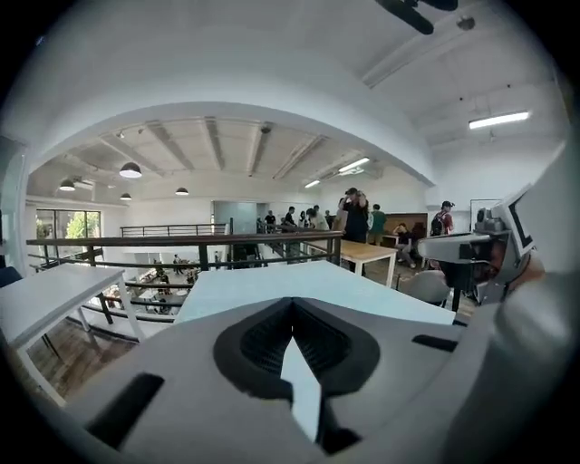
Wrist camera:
railing visible: Yes
depth to point (x=378, y=115) (m): 1.54
